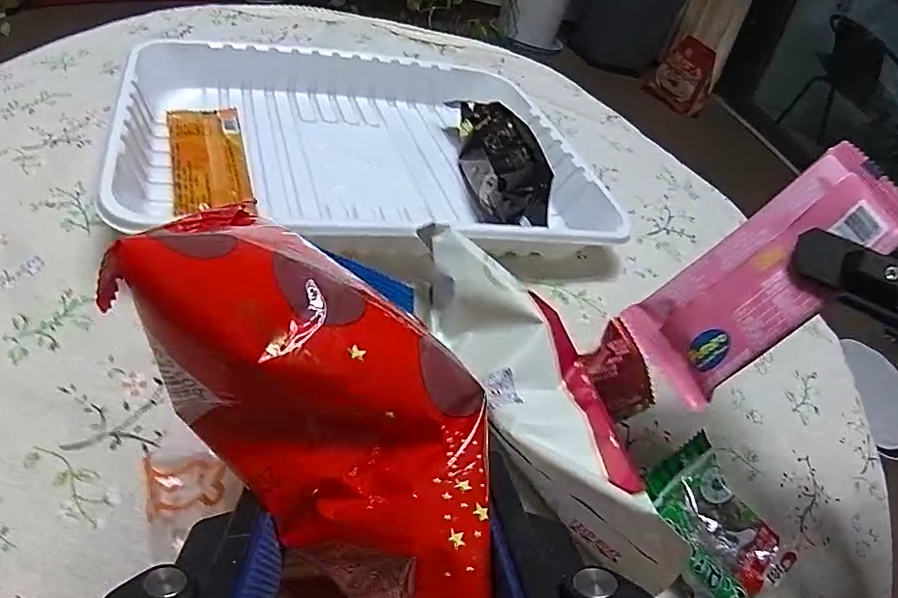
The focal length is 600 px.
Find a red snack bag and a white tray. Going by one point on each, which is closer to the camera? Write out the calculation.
Red snack bag: pixel (324, 393), depth ≈ 8.9 cm
White tray: pixel (350, 136), depth ≈ 34.7 cm
Depths: 8.9 < 34.7
Answer: red snack bag
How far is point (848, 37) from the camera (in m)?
1.764
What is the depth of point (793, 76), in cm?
203.9
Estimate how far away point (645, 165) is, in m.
0.418
